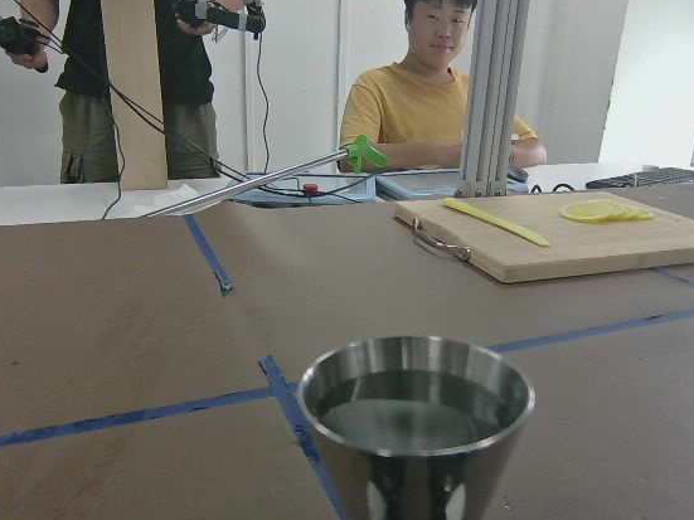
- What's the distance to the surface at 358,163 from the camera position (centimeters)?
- About 130.9 cm.
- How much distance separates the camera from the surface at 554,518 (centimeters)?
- About 25.0 cm.
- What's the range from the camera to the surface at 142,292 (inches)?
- About 18.6 in.
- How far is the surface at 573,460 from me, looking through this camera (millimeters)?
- About 288 mm.
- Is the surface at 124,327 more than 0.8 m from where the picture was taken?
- No.
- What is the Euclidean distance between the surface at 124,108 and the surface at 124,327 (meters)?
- About 0.881 m.
